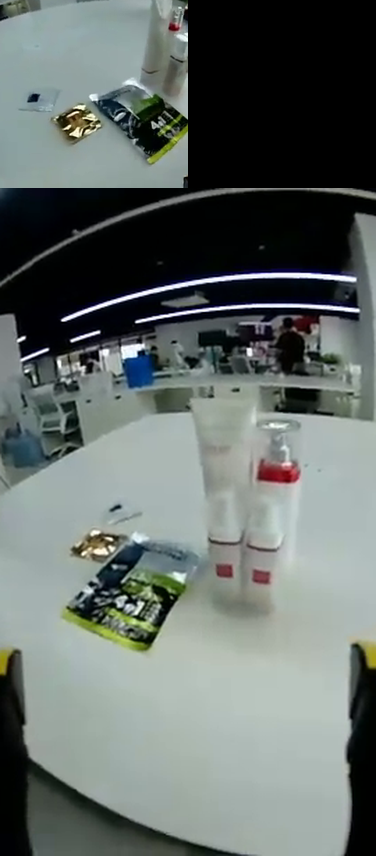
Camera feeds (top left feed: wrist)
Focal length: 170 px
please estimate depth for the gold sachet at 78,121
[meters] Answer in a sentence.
From the lens, the gold sachet at 78,121 is about 0.268 meters away.

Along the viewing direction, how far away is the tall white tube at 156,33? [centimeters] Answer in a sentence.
The estimated depth of the tall white tube at 156,33 from the camera is 24.9 centimeters.

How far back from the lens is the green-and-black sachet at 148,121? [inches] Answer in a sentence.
The distance from the camera to the green-and-black sachet at 148,121 is 10.2 inches.

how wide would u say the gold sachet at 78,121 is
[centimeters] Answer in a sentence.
A grasp on the gold sachet at 78,121 requires a jaw opening of about 5.7 centimeters.

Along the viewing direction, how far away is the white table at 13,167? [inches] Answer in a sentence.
The white table at 13,167 has a depth from the camera of 8.3 inches.

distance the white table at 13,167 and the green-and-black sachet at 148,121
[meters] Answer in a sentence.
The real-world distance between the white table at 13,167 and the green-and-black sachet at 148,121 is approximately 0.222 meters.

